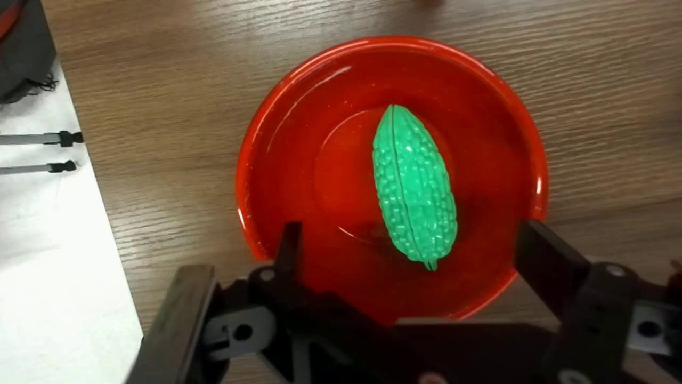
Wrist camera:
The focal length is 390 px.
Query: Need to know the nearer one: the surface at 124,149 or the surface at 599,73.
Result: surface at 599,73
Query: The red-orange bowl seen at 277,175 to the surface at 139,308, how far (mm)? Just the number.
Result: 163
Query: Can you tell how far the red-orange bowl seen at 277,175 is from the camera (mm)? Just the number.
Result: 244
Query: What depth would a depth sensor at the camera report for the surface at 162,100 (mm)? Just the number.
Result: 262
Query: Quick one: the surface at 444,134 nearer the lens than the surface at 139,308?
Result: yes
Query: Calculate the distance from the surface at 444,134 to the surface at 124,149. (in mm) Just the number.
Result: 217
